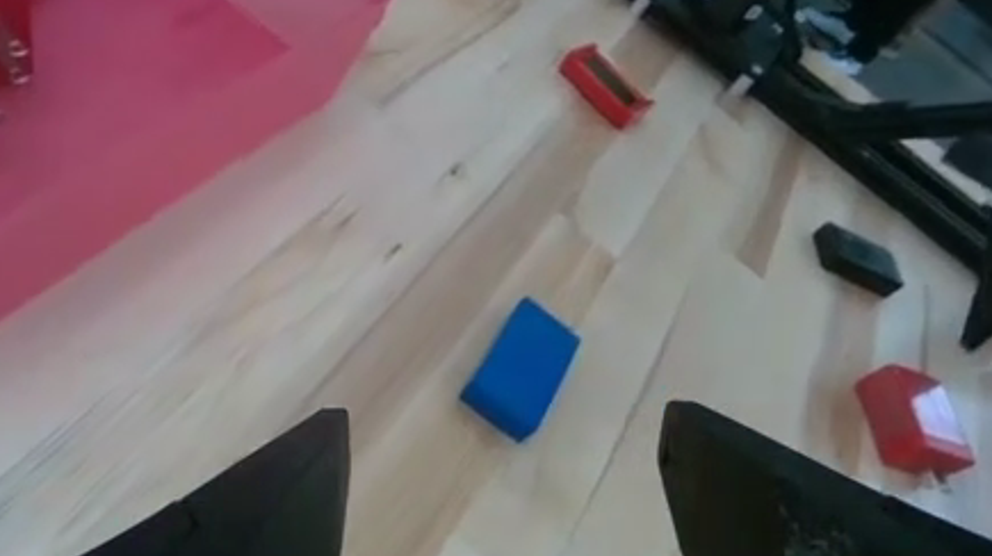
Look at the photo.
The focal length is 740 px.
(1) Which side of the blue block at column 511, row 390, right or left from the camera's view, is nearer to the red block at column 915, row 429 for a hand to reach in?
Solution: right
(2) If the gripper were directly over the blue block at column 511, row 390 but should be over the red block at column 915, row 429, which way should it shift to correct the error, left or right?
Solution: right
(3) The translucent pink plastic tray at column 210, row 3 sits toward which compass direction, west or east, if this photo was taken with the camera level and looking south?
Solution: east
